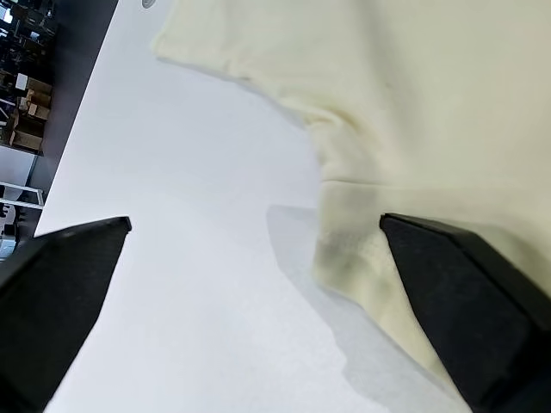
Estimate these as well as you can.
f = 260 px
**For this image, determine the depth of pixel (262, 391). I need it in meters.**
It's roughly 0.133 m from the lens.

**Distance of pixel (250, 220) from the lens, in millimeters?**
I'd estimate 158 mm.

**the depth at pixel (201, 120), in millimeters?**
Estimated at 206 mm.

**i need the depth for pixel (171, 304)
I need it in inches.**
It's about 7.4 in away.

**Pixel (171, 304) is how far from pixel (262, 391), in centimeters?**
~9.2 cm

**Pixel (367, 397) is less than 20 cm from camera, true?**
Yes

